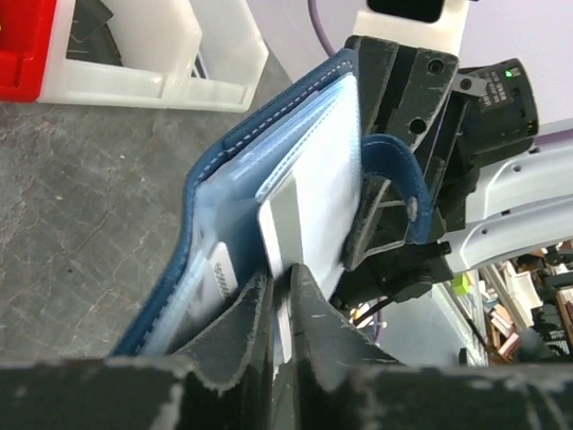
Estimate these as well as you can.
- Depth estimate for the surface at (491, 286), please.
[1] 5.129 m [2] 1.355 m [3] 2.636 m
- 2
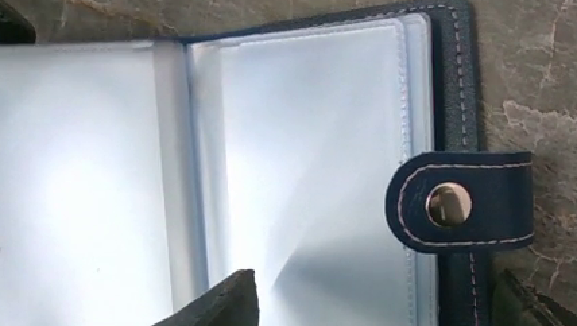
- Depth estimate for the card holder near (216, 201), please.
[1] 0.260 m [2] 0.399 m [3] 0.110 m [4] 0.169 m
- 4
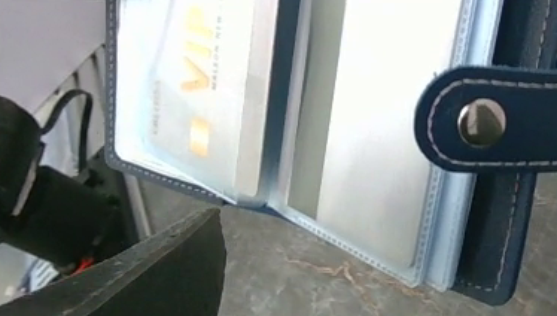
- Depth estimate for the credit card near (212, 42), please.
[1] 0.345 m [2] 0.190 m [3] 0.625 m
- 2
